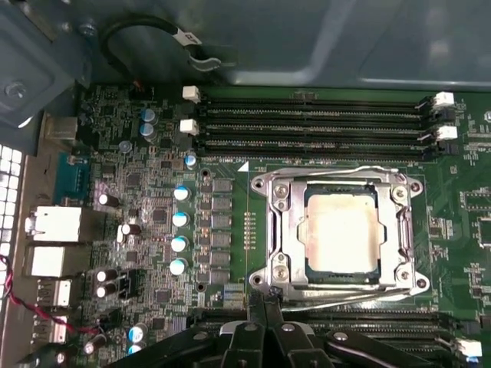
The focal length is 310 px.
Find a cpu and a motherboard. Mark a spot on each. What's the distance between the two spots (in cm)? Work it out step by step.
Cpu: pixel (341, 234), depth ≈ 17.2 cm
Motherboard: pixel (223, 215), depth ≈ 17.6 cm
Difference in the image plane ≈ 6.8 cm
Depth difference = 17.6 − 17.2 = 0.4 cm
Distance = √(difference in the image plane² + depth difference²) = √(6.8² + 0.4²) = 6.8 cm
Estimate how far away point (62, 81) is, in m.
0.14
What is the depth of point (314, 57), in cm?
16.9
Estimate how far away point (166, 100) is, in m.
0.19
